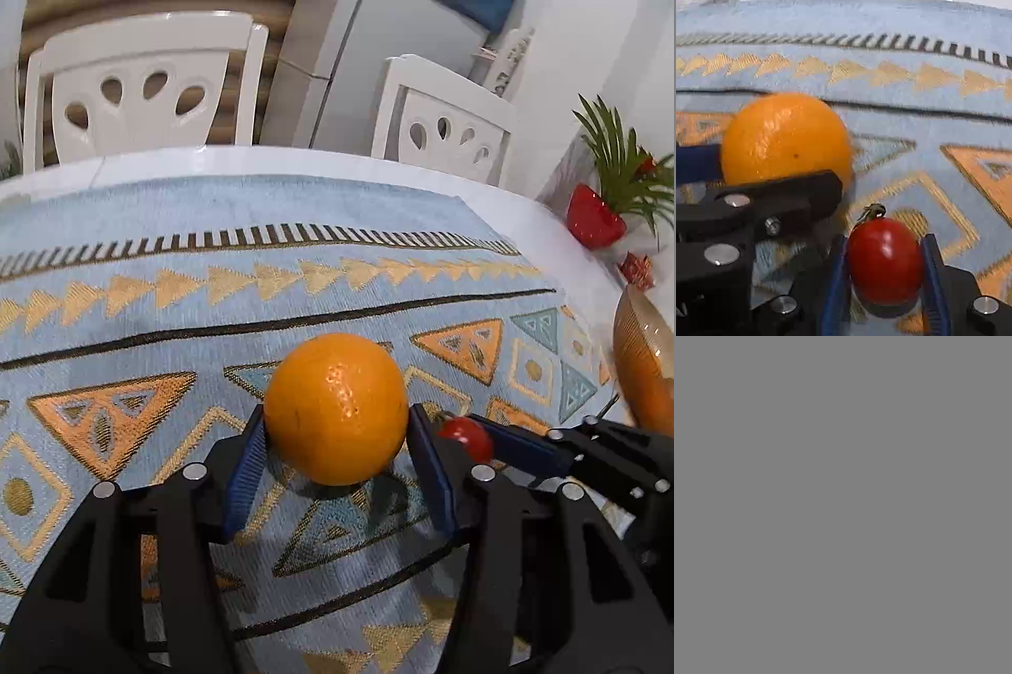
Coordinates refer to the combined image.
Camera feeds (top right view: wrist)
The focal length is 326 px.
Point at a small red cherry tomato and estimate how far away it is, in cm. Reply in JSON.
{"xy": [885, 264], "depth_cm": 10.4}
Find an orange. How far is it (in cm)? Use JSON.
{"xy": [785, 138], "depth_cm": 11.6}
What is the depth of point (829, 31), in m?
0.248
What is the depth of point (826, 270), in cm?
9.4
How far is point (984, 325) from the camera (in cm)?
7.1
